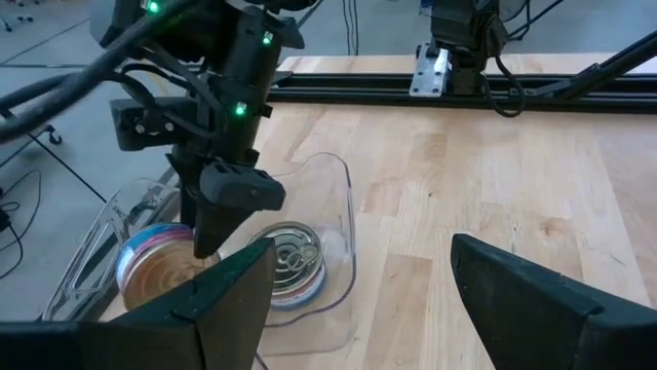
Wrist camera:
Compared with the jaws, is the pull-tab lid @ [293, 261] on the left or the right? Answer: Left
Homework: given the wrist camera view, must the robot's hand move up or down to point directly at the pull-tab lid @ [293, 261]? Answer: Down
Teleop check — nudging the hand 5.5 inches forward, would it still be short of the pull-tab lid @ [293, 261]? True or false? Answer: True
